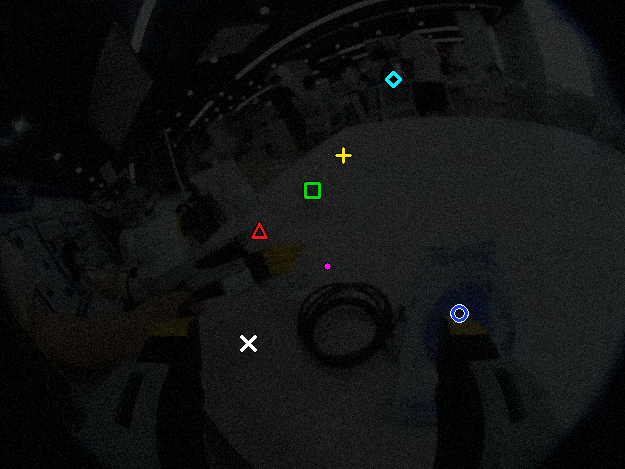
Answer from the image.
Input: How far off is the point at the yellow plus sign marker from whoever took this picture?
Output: 68.8 centimetres
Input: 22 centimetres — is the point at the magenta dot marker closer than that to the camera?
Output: no
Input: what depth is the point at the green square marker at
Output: 40.3 centimetres
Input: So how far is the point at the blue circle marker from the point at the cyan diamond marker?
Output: 265.0 centimetres
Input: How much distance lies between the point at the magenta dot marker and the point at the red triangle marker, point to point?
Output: 13.8 centimetres
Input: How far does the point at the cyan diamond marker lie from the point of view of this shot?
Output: 186.0 centimetres
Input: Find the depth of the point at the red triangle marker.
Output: 22.1 centimetres
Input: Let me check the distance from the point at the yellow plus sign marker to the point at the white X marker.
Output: 63.6 centimetres
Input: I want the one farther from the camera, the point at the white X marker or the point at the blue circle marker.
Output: the point at the white X marker
